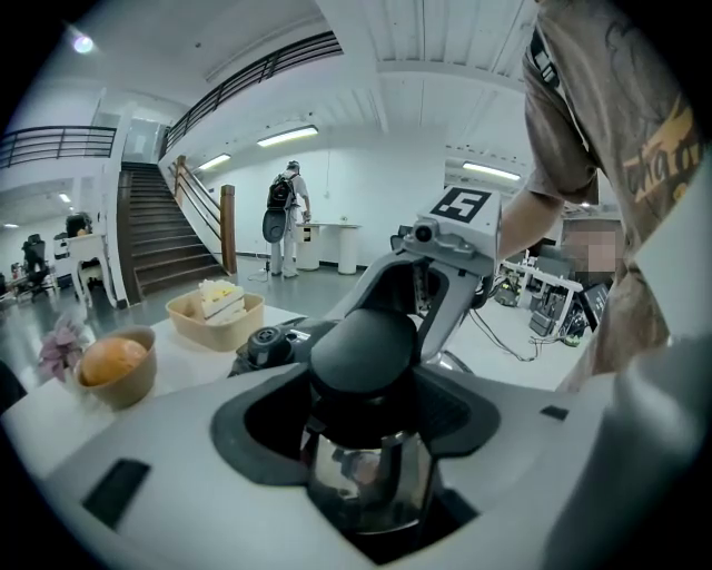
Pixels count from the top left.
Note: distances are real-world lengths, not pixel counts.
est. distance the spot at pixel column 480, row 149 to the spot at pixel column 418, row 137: 1.36 m
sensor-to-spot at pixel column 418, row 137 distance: 2.12 m
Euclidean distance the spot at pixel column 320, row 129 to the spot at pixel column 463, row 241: 3.71 m
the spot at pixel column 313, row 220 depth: 2.94 m
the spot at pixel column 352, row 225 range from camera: 2.38 m
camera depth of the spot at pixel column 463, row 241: 0.15 m
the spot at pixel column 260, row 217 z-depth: 3.21 m
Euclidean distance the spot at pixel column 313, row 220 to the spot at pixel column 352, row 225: 0.98 m
